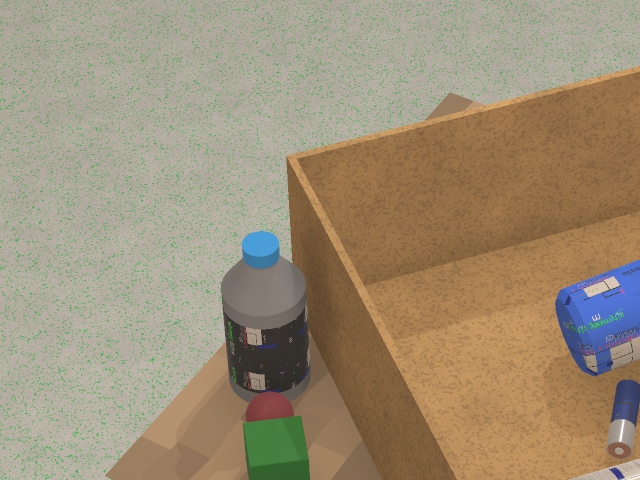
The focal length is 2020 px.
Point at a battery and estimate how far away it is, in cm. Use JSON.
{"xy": [623, 419], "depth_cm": 163.8}
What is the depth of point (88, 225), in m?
2.933
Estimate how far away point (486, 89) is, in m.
3.132
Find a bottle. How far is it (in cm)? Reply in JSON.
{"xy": [266, 321], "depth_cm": 162.5}
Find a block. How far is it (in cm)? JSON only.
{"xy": [276, 449], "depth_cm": 159.6}
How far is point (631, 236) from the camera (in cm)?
182.7
